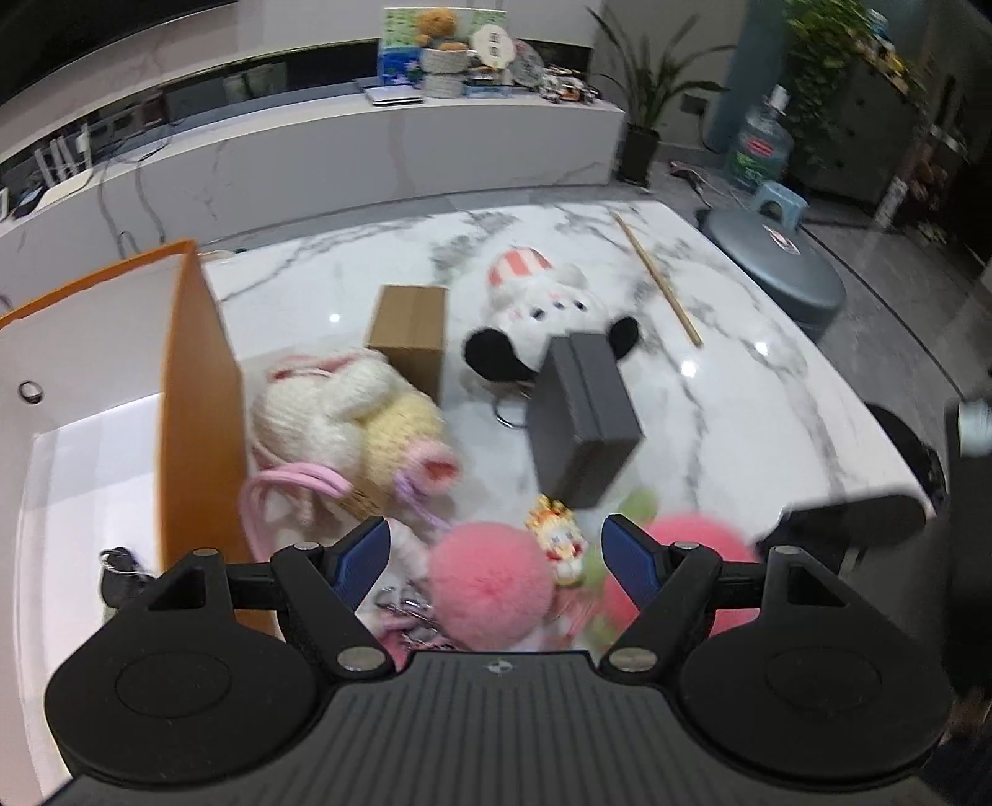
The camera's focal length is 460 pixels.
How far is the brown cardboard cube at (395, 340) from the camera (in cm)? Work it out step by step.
Physical size ~ 4.5 cm
Edges: (367, 338), (444, 345)
Size in pixels = sqrt((444 - 367)**2 + (345 - 338)**2) = 77 px
Depth = focal length * physical size / size in pixels = 460 * 4.5 / 77 = 26.9 cm
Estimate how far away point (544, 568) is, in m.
0.20
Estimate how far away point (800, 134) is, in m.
1.62
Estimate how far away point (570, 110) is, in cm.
122.7
